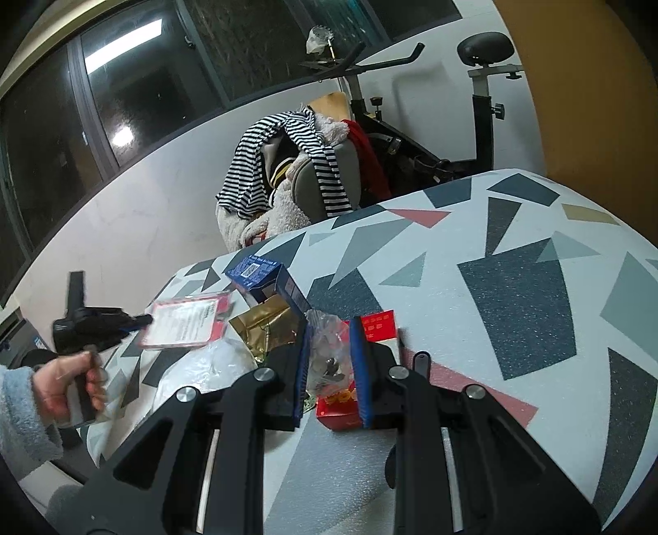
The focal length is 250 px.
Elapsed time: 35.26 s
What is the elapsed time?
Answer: 35.26 s
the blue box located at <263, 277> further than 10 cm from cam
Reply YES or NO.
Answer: YES
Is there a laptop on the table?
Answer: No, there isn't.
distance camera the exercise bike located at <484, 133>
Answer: approximately 63.3 cm
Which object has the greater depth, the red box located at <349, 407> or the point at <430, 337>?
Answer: the point at <430, 337>
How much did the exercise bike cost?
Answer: Can't tell from the photo.
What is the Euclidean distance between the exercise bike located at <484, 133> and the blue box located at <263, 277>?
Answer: approximately 82.6 cm
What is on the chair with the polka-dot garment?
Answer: The garment on the chair is striped, not polka-dot.
